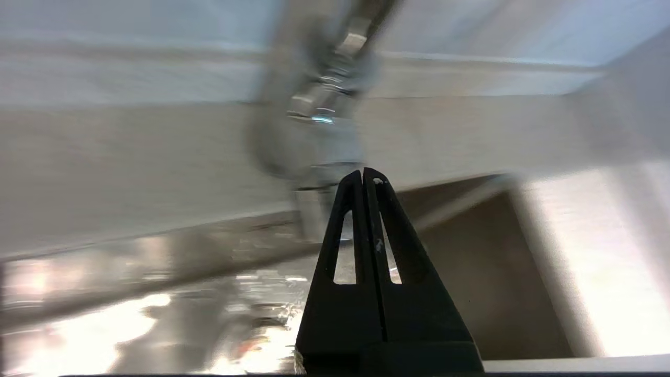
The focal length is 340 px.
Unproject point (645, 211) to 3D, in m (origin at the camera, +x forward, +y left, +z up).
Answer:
(0.405, -0.371, -0.021)

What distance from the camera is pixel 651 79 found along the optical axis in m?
0.39

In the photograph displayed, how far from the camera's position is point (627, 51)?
0.40 m

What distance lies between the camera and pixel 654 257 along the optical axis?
399mm

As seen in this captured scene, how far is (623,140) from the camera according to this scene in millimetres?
417

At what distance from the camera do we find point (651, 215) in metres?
0.40

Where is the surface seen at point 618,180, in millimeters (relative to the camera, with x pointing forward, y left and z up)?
(423, -355, 16)

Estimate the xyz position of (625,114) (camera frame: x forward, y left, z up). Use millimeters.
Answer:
(412, -353, 96)

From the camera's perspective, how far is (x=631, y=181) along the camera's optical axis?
16.26 inches

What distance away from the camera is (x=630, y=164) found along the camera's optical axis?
413 millimetres

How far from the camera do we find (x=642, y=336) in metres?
0.38

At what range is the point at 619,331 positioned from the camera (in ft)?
1.26
